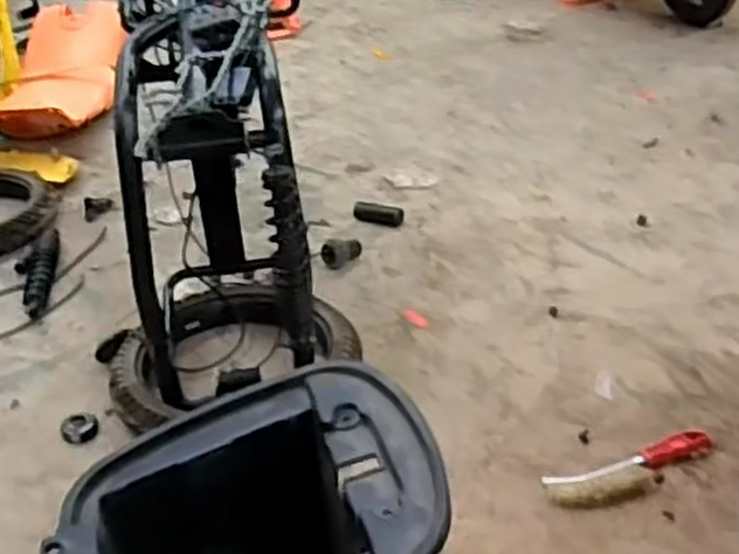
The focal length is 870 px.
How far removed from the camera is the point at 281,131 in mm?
1141

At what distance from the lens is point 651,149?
77.05 inches

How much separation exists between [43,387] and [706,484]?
95.3 centimetres

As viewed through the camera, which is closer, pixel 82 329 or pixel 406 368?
pixel 406 368

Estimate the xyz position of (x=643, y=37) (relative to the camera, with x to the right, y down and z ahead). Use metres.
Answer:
(0.789, -0.689, 2.559)

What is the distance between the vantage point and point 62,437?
1.231 meters

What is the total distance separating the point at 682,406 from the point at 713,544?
0.800ft

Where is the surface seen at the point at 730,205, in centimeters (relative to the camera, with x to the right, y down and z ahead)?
(69.3, -13.8, 171.6)

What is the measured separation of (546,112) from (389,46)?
2.108ft

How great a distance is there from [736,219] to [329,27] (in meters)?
1.560

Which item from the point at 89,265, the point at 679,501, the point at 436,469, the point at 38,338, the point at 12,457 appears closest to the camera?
the point at 436,469

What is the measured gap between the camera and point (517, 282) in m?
1.530

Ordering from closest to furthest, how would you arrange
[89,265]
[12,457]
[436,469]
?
1. [436,469]
2. [12,457]
3. [89,265]

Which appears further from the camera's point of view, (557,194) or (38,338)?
(557,194)

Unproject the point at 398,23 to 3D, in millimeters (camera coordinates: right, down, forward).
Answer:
(91, -806, 2790)

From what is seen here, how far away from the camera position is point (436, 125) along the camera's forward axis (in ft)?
6.902

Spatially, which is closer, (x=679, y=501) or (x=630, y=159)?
(x=679, y=501)

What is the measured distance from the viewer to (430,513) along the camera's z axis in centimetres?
62.6

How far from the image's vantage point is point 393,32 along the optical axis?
107.14 inches

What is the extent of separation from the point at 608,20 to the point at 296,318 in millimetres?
1935

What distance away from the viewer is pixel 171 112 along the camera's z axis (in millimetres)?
1108

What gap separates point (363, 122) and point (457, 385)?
1008mm

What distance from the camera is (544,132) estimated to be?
6.771ft
